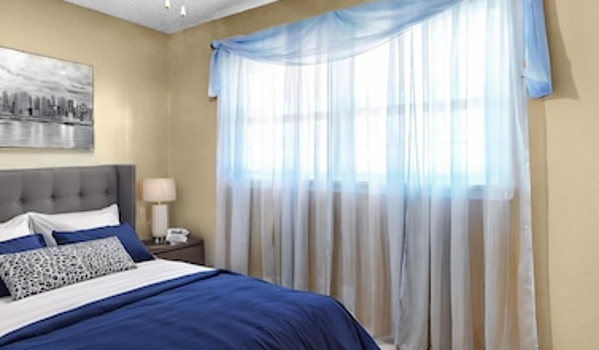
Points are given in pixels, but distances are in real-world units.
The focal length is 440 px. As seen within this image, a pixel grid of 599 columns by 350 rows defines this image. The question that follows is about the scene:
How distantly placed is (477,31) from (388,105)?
637mm

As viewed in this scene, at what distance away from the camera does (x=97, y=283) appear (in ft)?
7.72

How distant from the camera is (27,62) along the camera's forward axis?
2946 millimetres

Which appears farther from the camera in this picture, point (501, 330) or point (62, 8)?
point (62, 8)

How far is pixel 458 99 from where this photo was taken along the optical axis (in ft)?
8.63

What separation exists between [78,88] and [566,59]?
3198 mm

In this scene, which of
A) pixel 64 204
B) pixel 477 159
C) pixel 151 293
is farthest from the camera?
pixel 64 204

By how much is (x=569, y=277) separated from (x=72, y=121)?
11.0 ft

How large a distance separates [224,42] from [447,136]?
1922mm

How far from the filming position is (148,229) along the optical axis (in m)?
3.87

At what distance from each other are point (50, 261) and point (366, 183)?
196 cm

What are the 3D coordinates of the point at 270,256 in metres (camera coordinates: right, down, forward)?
(-0.24, 0.63, 3.42)

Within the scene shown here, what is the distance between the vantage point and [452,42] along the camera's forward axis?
262 centimetres

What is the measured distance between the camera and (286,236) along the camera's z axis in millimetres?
3296

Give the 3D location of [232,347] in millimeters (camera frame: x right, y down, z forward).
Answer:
(-258, 647, 1670)

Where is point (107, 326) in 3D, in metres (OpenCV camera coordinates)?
(-0.79, 0.62, 1.76)

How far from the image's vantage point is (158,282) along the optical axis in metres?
2.40

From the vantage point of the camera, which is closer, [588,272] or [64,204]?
[588,272]

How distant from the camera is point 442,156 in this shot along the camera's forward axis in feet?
8.83

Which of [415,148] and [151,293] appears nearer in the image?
[151,293]

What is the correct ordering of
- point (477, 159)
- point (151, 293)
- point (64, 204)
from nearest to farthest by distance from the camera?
point (151, 293) < point (477, 159) < point (64, 204)

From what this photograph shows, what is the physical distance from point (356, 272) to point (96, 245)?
66.5 inches

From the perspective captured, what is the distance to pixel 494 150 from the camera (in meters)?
2.52
